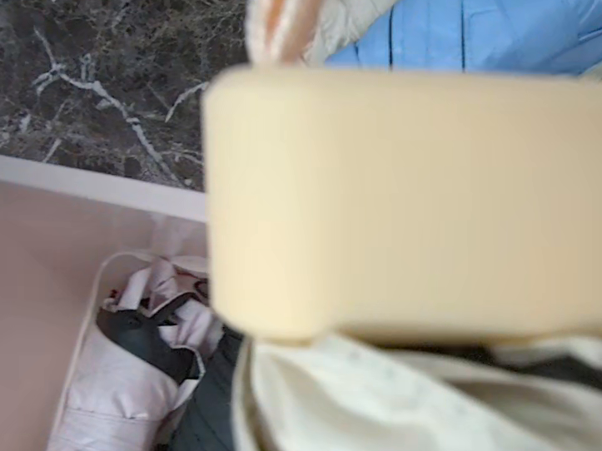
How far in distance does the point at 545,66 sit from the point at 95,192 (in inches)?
9.57

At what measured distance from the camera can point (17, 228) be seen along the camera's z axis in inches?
12.79

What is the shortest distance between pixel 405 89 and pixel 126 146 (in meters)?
0.44

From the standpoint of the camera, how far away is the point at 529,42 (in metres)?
0.30

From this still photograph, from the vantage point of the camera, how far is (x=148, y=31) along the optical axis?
1.616ft

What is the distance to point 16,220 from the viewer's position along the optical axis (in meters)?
0.32

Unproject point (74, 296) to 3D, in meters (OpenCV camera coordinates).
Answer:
(-0.134, 0.043, 0.363)

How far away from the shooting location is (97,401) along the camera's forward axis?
1.069ft

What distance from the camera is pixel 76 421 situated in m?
0.33

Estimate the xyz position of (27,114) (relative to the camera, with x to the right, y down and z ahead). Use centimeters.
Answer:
(-21.7, -7.9, 51.8)

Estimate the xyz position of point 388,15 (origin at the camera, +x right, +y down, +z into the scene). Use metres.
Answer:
(0.053, -0.109, 0.337)

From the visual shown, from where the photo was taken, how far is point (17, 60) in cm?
53.8

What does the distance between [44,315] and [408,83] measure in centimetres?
33.8

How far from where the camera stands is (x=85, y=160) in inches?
18.97

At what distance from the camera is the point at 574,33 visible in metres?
0.29
